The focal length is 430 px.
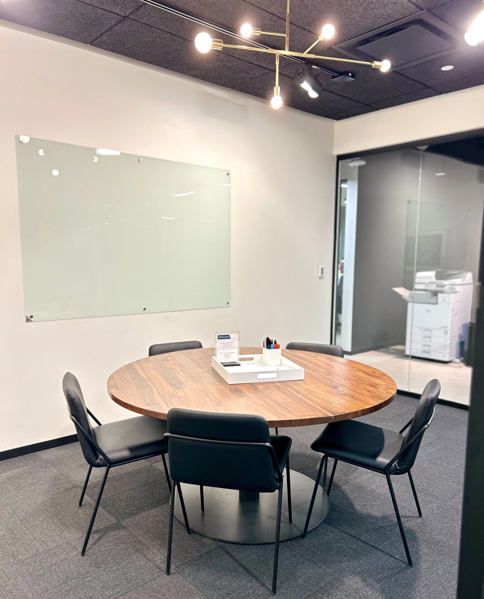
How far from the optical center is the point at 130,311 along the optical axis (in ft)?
12.0

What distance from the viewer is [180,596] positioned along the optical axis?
6.07 feet

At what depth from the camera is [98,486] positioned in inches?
108

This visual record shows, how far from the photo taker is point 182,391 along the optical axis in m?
2.14

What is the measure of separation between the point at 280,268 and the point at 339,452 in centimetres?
280

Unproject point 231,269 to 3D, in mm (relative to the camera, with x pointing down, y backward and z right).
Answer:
(-299, -4289, -103)

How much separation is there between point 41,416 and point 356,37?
3619 millimetres

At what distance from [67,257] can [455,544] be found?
122 inches

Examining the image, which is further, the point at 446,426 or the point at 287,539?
the point at 446,426

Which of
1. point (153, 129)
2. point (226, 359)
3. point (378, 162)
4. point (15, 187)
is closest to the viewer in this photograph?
point (226, 359)

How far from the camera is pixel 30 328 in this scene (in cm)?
315

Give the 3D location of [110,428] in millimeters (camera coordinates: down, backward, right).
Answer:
(749, -2471, -765)

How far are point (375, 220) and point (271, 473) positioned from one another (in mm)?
4006

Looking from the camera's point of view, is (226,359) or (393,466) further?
(226,359)

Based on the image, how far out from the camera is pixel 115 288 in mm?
3539

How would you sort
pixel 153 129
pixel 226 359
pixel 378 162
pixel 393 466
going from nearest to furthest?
pixel 393 466 → pixel 226 359 → pixel 153 129 → pixel 378 162

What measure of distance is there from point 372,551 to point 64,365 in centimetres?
248

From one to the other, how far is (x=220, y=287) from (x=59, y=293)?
4.96 feet

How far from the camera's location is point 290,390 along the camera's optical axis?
216 centimetres

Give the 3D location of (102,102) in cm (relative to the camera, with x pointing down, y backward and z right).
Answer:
(-156, -338, -111)

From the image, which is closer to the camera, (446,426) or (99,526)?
(99,526)

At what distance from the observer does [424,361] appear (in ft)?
15.0

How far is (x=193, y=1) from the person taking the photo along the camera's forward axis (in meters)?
2.58
